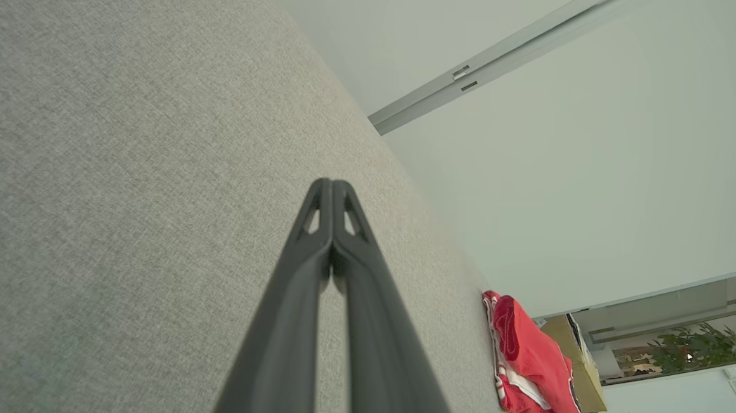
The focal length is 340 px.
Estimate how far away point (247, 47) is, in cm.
26.3
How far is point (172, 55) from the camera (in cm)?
19.6
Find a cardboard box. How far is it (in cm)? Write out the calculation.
Position in the image: (562, 329)
Edges: (554, 317), (601, 411)
Apparent size = √((601 - 554)² + (411 - 317)²) = 105 px
Physical size ≈ 33.5 cm
Depth = focal length × physical size / apparent size = 340 × 33.5 / 105 = 108.5 cm
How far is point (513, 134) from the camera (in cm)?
73.4
